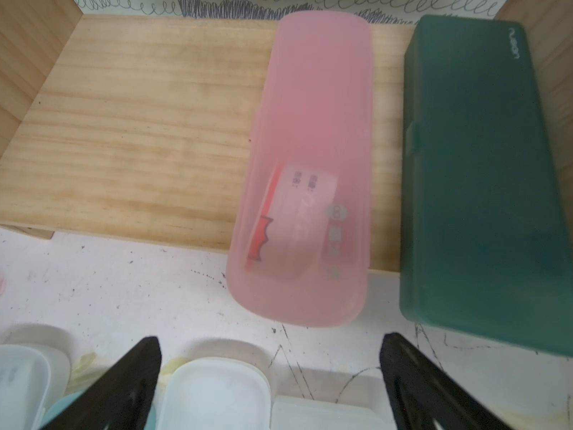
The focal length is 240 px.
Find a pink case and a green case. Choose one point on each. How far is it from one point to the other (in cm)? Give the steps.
Pink case: pixel (307, 167), depth: about 14.4 cm
Green case: pixel (478, 178), depth: about 13.0 cm
Gap across the image: about 9.1 cm
Depth gap = 14.4 - 13.0 = 1.4 cm
Straight-line distance = sqrt(gap across the image^2 + depth gap^2) = sqrt(9.1^2 + 1.4^2) = 9.2 cm
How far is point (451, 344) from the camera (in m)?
0.183
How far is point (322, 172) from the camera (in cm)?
14.2
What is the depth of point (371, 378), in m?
0.177
